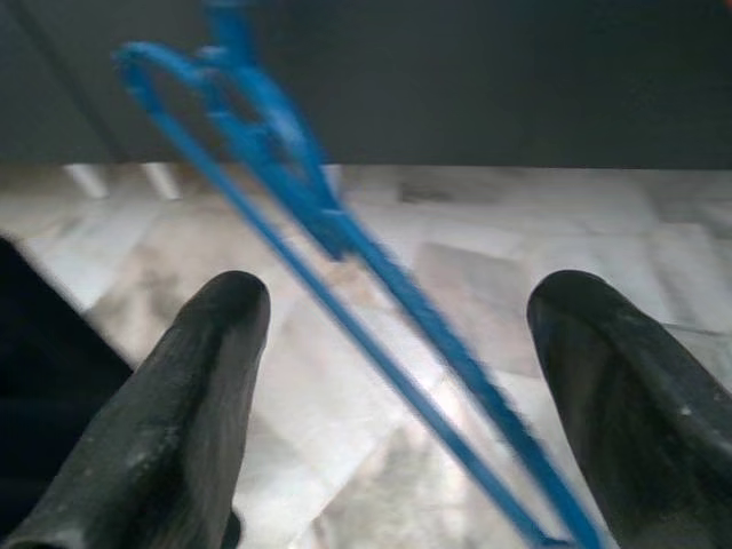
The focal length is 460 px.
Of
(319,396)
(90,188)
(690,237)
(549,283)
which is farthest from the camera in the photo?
(90,188)

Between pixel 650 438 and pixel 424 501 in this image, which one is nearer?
pixel 650 438

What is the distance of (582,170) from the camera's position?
1039 mm

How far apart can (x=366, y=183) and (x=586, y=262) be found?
1.617ft

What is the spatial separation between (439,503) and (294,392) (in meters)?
0.304

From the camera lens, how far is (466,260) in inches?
36.80

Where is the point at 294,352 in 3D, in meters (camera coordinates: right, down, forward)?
(-0.138, 0.138, 0.863)

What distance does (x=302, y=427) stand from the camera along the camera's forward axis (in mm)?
797

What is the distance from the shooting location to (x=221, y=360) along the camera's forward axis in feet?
0.230

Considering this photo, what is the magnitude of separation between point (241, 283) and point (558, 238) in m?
0.952

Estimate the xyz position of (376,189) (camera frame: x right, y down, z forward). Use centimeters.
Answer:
(1.9, -20.3, 104.0)

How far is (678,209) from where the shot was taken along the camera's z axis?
38.18 inches

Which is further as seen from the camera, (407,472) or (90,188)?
(90,188)

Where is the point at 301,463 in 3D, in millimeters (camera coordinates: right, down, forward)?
(-112, 307, 768)

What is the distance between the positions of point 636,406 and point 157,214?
3.685ft

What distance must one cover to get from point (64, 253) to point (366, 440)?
779mm

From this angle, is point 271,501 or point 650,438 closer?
point 650,438

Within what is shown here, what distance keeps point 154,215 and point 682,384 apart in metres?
1.130

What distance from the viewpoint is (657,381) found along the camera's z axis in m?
0.063

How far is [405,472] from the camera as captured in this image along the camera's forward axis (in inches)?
29.61

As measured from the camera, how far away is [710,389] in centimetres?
6.1

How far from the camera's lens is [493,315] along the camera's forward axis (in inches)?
34.48

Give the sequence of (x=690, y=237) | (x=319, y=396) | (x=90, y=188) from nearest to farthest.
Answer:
1. (x=319, y=396)
2. (x=690, y=237)
3. (x=90, y=188)
